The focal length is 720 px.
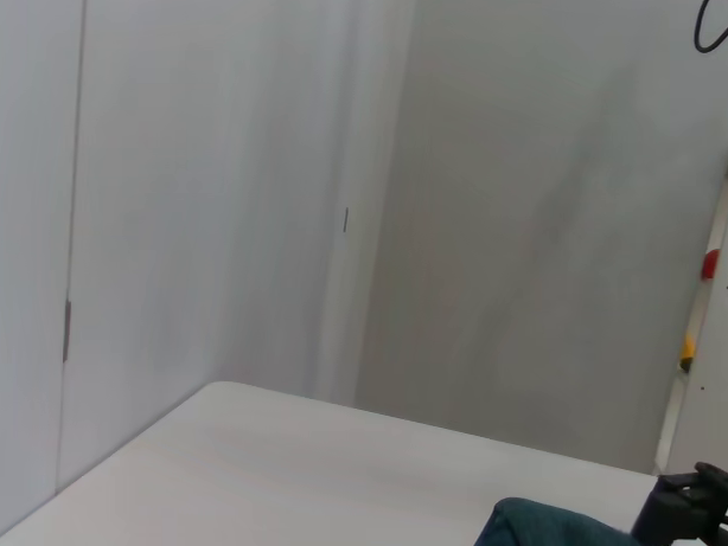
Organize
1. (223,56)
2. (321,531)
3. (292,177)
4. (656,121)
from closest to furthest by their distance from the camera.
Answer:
(321,531), (223,56), (292,177), (656,121)

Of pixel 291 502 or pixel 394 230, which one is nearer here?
pixel 291 502

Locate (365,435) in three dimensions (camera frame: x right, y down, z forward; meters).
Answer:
(0.002, 0.162, 0.718)

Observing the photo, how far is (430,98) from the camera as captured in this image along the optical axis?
1.572m

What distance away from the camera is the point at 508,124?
157.2 centimetres

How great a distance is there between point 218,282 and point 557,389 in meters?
1.147

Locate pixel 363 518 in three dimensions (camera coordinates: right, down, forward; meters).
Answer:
(-0.001, 0.194, 0.572)

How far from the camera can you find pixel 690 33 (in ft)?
4.962

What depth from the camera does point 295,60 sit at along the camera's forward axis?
2.719 ft

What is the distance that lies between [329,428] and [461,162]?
0.994m

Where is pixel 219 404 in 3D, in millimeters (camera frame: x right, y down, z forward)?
(-146, 134, 732)

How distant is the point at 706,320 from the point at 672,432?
28.3cm

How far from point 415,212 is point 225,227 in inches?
36.89

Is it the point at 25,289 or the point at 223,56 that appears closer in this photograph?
the point at 25,289

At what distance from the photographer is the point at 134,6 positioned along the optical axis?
49.7 centimetres

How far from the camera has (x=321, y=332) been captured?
124.4 centimetres

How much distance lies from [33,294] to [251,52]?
351mm

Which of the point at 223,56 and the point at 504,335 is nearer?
the point at 223,56

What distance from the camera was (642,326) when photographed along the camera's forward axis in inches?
64.69

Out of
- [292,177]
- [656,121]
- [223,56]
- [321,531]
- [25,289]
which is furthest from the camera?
[656,121]

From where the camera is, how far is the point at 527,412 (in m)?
1.703

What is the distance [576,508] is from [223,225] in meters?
0.423

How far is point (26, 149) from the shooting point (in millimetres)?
422
